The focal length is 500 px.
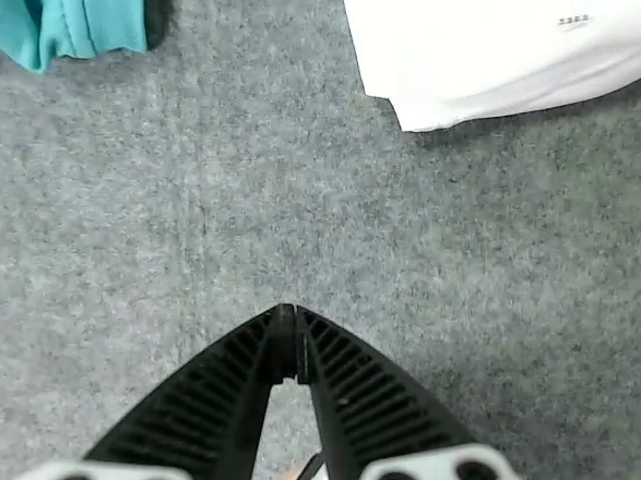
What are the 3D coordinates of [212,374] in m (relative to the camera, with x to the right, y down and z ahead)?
(-0.022, 0.028, 0.102)

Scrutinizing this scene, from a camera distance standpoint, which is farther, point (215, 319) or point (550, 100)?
point (215, 319)

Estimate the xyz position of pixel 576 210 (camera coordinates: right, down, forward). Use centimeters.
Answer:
(9.7, -1.1, 18.9)

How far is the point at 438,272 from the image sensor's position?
19.8cm

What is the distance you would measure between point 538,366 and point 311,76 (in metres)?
0.146

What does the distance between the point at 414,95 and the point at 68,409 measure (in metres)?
0.201

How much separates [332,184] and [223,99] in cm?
5.3

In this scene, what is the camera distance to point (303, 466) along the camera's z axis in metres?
0.214

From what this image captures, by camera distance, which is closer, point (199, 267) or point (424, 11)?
point (424, 11)

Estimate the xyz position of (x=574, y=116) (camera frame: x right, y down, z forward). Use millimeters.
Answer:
(93, -45, 183)

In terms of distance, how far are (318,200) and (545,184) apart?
0.086m

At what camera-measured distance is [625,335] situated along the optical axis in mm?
197

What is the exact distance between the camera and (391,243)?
19.7 cm

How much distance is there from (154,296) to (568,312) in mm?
168

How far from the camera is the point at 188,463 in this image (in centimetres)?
7.9

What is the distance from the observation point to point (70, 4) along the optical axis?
16.3 cm

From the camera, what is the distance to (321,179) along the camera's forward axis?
19.4cm

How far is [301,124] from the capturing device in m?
0.191

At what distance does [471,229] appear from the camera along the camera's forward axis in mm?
194

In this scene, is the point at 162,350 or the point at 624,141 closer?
the point at 624,141

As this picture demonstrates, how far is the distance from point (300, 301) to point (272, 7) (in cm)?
11.4
